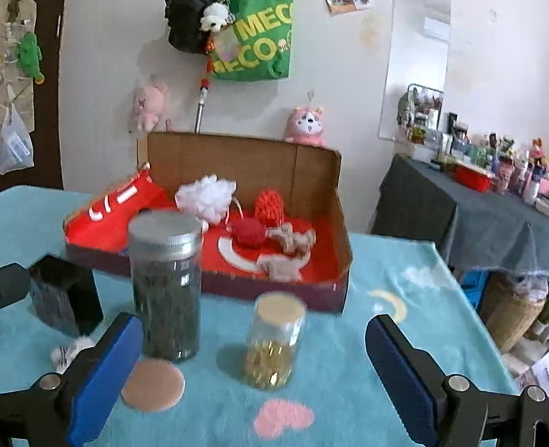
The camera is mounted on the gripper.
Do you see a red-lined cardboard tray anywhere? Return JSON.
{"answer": true}
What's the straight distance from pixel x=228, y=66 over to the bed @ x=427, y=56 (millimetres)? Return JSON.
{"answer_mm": null}
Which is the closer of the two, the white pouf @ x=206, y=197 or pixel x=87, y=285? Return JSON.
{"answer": "pixel x=87, y=285"}
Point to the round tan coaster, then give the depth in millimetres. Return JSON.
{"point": [153, 385], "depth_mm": 214}
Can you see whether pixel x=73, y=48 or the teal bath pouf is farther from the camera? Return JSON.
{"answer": null}
